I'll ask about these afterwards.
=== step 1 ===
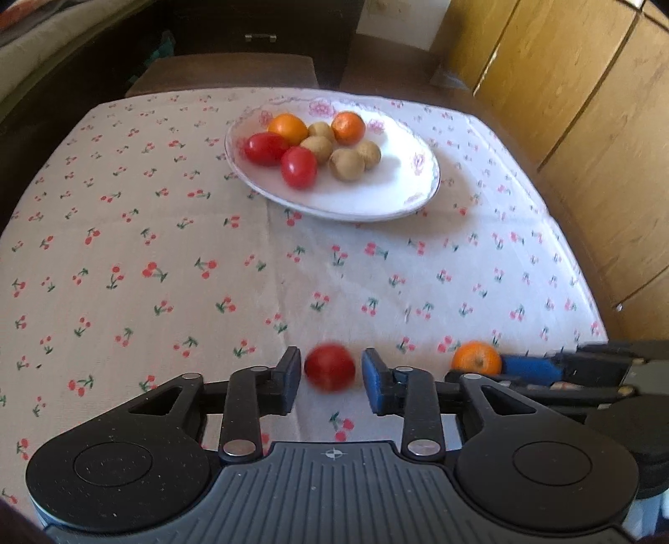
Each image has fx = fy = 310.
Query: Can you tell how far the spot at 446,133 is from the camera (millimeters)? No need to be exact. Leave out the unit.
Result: 361
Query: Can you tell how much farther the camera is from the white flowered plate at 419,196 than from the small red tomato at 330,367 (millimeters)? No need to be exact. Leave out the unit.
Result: 84
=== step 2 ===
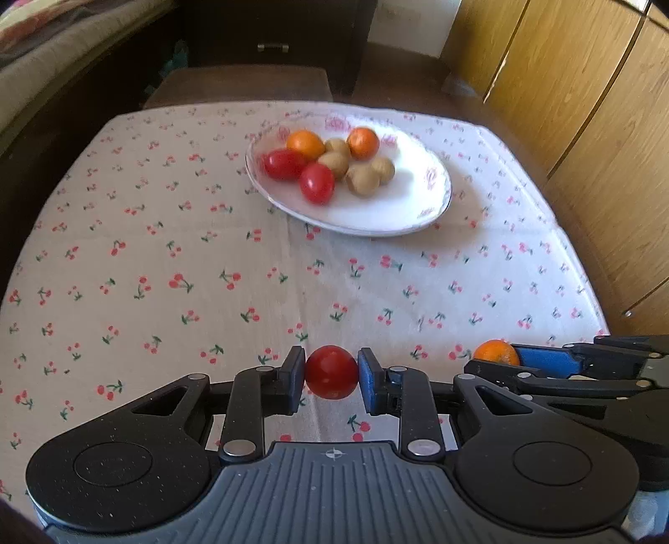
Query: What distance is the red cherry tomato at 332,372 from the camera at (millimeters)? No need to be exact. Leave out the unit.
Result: 134
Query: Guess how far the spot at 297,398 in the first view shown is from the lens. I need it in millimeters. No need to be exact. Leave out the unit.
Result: 167
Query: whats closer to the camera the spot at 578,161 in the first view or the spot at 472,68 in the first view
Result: spot at 578,161 in the first view
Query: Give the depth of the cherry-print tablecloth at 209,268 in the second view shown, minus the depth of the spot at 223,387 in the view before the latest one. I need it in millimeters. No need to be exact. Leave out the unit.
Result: 119
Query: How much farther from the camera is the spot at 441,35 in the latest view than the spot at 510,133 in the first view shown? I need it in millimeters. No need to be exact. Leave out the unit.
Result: 235
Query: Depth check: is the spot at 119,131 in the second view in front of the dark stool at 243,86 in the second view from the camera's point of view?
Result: yes
